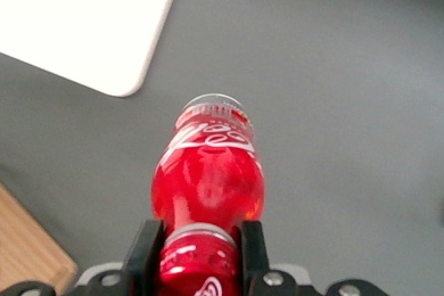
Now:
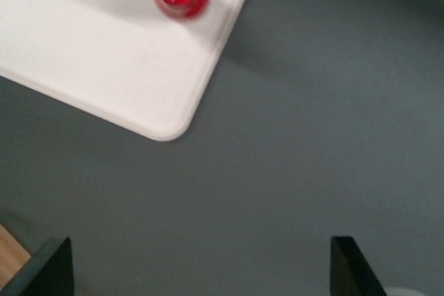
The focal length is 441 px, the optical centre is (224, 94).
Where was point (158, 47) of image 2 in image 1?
[112, 14]
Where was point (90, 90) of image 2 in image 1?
[57, 55]
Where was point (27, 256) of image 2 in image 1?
[12, 201]
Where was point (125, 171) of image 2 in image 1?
[91, 125]
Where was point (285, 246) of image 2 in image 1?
hidden
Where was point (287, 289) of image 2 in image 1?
hidden
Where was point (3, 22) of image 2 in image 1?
out of view
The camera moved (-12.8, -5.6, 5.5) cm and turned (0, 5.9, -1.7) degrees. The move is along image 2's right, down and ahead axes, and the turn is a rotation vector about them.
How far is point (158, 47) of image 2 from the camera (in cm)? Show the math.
Match in image 1: (112, 14)
Lens distortion: small
With the camera's turn undone = (112, 14) rotated by (0, -5.9, 1.7) degrees = (65, 7)
Disparity in x = 65 - 158 = -93 px
Pixels from centre = 65 - 224 = -159 px
Depth = (focal length * move right - pixels from centre * move ahead) / disparity = (441 * (-12.8) - (-159) * 5.5) / (-93) = (-5644.8 - (-874.5)) / (-93) = -4770.3 / (-93) = 51.3 cm
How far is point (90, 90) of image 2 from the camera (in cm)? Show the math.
Match in image 1: (57, 55)
Lens distortion: small
With the camera's turn undone = (57, 55) rotated by (0, -5.9, 1.7) degrees = (4, 47)
Disparity in x = 4 - 90 = -86 px
Pixels from centre = 4 - 224 = -220 px
Depth = (focal length * move right - pixels from centre * move ahead) / disparity = (441 * (-12.8) - (-220) * 5.5) / (-86) = (-5644.8 - (-1210)) / (-86) = -4434.8 / (-86) = 51.6 cm
